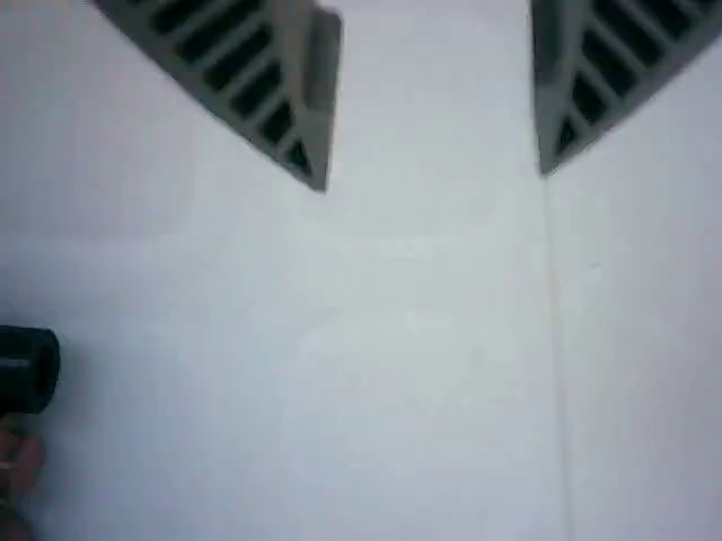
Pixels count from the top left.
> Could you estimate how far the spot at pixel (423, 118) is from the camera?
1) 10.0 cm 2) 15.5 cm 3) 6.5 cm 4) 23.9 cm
4) 23.9 cm
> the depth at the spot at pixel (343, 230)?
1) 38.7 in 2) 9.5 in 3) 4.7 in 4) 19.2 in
2) 9.5 in
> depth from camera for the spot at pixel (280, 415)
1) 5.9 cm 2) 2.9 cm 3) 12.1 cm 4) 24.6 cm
4) 24.6 cm
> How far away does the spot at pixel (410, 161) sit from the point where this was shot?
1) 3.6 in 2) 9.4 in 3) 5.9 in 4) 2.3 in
2) 9.4 in
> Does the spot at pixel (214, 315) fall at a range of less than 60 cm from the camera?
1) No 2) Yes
2) Yes
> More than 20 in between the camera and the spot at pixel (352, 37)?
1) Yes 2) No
2) No
